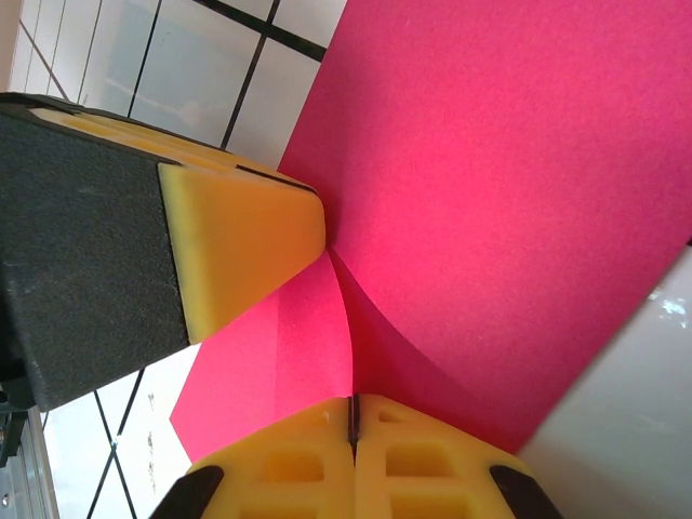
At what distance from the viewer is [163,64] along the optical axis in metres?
0.192

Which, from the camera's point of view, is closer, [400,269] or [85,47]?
[400,269]

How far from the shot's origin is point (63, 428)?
0.877 ft

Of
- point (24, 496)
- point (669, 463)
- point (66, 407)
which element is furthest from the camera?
point (24, 496)

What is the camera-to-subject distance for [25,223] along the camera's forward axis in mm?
75

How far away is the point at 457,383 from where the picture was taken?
84mm

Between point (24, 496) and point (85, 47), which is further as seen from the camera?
point (24, 496)

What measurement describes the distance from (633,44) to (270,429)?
87mm

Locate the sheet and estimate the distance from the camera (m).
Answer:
[508, 184], 0.079 m

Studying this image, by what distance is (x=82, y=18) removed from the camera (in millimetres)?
292

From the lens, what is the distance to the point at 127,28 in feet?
0.752

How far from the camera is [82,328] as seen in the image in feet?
0.267

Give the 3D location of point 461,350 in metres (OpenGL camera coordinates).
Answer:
(0.023, -0.017, -0.084)

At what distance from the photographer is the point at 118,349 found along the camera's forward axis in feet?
0.274

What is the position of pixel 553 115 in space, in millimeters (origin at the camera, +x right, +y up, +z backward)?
(36, 26, -74)

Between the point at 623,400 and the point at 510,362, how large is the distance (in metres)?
0.018

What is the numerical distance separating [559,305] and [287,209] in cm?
5.7
